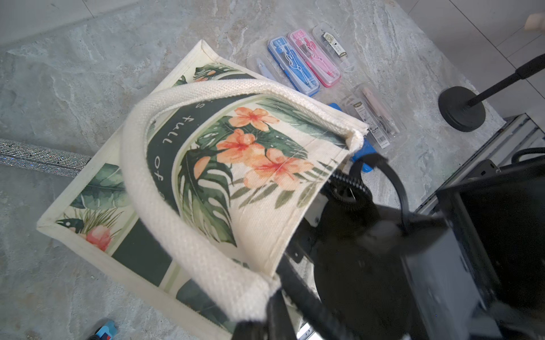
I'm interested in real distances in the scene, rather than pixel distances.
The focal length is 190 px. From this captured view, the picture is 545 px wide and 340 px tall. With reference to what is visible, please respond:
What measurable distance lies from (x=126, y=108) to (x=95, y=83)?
0.254ft

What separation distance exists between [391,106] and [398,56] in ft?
0.52

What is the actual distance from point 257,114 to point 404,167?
1.349 ft

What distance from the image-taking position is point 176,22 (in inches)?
16.88

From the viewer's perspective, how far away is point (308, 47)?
17.97 inches

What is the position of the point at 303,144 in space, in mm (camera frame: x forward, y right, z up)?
(138, 28, 22)

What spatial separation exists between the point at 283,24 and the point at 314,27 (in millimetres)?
78

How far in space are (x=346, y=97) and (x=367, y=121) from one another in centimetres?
7.3

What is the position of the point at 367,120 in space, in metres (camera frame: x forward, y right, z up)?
(0.436, 0.233, 0.123)

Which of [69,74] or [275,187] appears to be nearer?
[275,187]

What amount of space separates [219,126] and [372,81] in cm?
47.6

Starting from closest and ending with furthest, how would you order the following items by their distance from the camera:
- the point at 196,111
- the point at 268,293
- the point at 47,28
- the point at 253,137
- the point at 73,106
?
the point at 268,293 < the point at 253,137 < the point at 196,111 < the point at 73,106 < the point at 47,28

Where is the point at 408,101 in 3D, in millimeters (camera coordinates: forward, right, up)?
(474, 356, 179)

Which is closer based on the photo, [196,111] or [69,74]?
[196,111]

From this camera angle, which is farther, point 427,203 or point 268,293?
point 427,203

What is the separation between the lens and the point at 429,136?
1.496 feet

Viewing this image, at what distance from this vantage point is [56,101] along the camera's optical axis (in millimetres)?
348

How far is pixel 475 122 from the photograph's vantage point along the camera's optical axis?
18.65 inches

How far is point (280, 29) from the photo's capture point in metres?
0.47

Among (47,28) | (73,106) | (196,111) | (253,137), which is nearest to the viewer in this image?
(253,137)

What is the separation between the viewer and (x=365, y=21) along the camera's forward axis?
521mm

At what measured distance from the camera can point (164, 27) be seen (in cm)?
42.1

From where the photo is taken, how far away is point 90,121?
34.7cm
